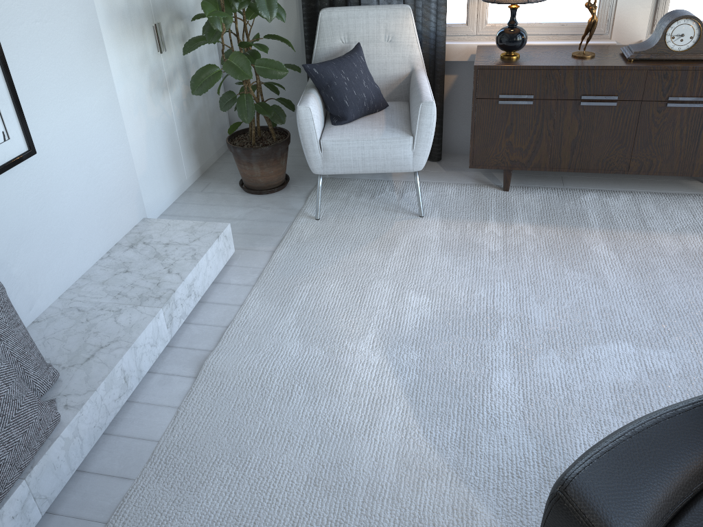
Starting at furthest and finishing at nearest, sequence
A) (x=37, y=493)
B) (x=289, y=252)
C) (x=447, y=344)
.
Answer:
1. (x=289, y=252)
2. (x=447, y=344)
3. (x=37, y=493)

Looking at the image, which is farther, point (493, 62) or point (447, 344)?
point (493, 62)

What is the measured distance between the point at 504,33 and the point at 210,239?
152 centimetres

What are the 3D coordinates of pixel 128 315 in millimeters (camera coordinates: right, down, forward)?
(-712, 244, 1943)

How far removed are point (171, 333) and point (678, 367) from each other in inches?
63.0

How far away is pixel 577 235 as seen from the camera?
2.53 metres

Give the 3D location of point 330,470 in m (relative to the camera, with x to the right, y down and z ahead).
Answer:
(-0.05, 0.60, 1.56)

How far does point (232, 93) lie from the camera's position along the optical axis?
9.33 ft

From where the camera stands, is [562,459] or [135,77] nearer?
[562,459]

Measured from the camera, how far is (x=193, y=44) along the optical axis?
2.67 m

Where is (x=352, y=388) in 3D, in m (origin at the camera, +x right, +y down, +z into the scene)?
(0.00, 0.44, 1.82)

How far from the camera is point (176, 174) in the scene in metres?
3.00

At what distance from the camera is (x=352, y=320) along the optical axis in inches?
82.6

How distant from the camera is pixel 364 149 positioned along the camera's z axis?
2.58 meters

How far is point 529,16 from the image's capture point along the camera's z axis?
295 cm

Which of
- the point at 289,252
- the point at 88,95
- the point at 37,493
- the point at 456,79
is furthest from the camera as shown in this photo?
the point at 456,79

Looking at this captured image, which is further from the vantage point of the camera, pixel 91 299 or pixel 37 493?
pixel 91 299

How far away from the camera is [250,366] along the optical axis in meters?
1.91

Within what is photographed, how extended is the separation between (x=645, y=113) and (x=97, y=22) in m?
2.20

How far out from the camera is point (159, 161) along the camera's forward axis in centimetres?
283

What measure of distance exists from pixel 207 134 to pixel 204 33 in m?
0.76

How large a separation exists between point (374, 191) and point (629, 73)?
122 cm

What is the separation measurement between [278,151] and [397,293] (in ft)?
3.53
